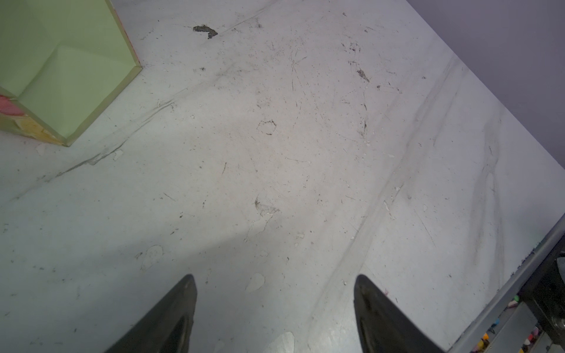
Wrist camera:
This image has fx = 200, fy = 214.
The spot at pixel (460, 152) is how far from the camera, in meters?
0.322 m
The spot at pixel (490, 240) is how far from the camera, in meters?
0.258 m
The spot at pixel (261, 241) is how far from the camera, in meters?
0.183 m
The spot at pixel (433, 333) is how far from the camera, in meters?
0.188 m
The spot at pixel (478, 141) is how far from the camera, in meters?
0.349 m
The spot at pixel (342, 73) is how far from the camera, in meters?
0.326 m
